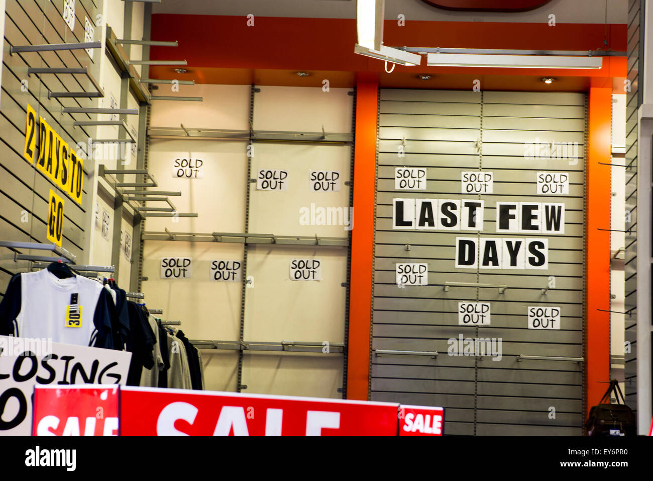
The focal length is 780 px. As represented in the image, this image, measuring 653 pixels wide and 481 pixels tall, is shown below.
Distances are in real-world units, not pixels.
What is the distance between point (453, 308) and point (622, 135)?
2681mm

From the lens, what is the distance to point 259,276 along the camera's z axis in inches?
341

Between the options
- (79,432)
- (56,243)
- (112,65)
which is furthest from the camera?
(112,65)

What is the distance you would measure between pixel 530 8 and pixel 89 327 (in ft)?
21.2

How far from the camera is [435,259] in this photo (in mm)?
8570

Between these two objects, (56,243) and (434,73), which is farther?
(434,73)

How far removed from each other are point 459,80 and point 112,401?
7833 millimetres

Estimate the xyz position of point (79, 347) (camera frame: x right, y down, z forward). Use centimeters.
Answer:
(-104, 45, 329)

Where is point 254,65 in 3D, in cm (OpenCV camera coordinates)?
(-80, -193, 860)

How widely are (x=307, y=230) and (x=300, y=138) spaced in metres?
1.04

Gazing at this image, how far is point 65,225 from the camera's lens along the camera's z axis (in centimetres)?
579

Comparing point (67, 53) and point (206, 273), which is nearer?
point (67, 53)

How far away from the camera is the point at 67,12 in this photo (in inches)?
225

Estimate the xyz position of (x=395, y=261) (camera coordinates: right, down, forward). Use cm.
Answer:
(75, 23, 857)

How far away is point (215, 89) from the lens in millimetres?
9016

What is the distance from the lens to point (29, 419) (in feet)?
8.54

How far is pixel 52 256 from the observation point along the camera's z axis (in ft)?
16.8

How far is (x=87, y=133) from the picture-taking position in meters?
6.31

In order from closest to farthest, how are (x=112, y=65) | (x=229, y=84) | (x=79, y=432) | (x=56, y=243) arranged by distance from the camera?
(x=79, y=432)
(x=56, y=243)
(x=112, y=65)
(x=229, y=84)

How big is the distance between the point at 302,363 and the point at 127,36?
12.7 feet

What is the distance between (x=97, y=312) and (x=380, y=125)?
499cm
